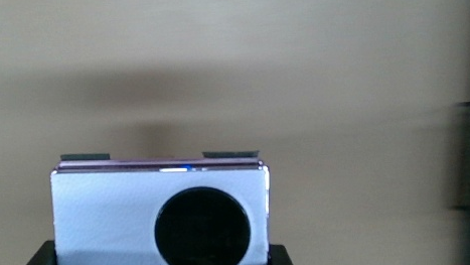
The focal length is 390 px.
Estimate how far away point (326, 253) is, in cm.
33.4
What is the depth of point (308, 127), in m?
0.313
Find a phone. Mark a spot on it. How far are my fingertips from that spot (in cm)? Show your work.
Where the fingertips would meet: pixel (168, 255), depth ≈ 16.4 cm
Phone: pixel (163, 242), depth ≈ 13.1 cm
Ahead = object depth - fingertip depth = 13.1 - 16.4 = -3.3 cm
Right of the fingertips ≈ 0.1 cm
Down from the fingertips ≈ -1.6 cm
Total distance = sqrt(ahead^2 + right^2 + down^2) = sqrt((-3.3)^2 + 0.1^2 + (-1.6)^2) = 3.7 cm
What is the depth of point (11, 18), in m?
0.291
